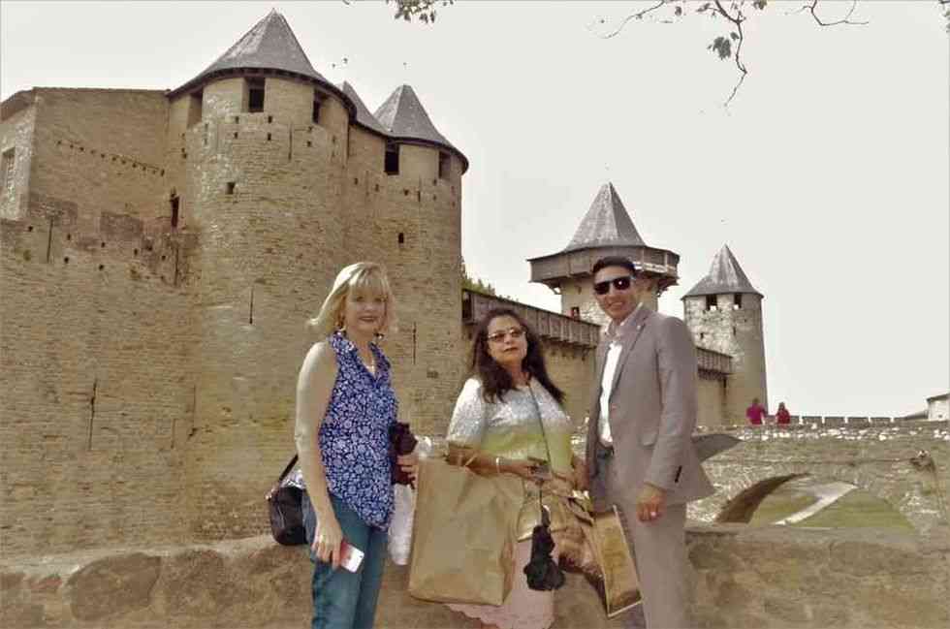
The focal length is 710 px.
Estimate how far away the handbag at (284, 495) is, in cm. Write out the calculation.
Edge pixels: (294, 454), (299, 546)
Actual size ≈ 29.7 cm
Apparent size = √((299 - 294)² + (546 - 454)²) = 92 px
Depth = focal length × actual size / apparent size = 710 × 29.7 / 92 = 229.2 cm
